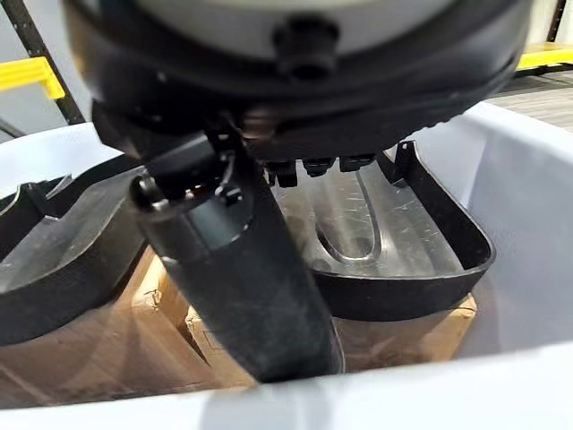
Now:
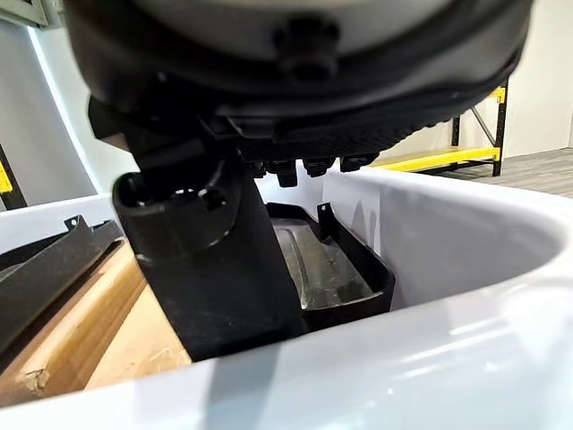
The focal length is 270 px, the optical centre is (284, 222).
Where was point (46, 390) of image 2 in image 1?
[160, 305]
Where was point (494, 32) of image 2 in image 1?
on the gripper
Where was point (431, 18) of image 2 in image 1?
on the gripper
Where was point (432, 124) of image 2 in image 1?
on the gripper
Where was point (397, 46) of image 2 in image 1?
on the gripper
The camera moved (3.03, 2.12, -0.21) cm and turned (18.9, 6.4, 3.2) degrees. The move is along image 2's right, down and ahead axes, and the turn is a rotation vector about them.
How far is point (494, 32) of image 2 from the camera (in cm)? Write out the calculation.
Same point in image 1: it moves with the camera, so can't triangulate
Estimated depth ≈ 4.6 cm
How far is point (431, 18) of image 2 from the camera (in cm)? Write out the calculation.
Same point in image 1: it moves with the camera, so can't triangulate
Estimated depth ≈ 4.4 cm
